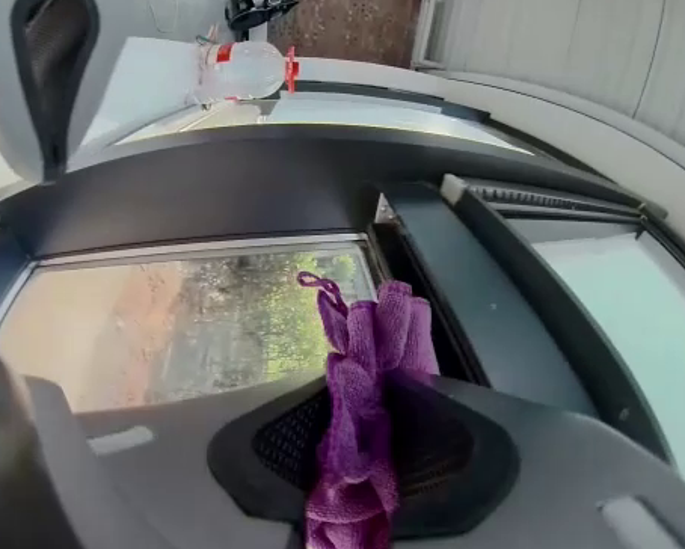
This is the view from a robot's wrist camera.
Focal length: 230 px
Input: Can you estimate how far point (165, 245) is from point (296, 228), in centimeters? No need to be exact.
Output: Approximately 17 centimeters.
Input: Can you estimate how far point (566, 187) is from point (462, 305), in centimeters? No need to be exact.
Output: Approximately 37 centimeters.
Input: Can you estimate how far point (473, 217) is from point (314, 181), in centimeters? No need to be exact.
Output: Approximately 16 centimeters.
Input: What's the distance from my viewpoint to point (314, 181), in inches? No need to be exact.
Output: Roughly 9 inches.
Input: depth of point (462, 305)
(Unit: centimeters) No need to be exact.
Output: 13 centimeters or so.
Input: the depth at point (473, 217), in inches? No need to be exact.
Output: Its depth is about 8 inches.
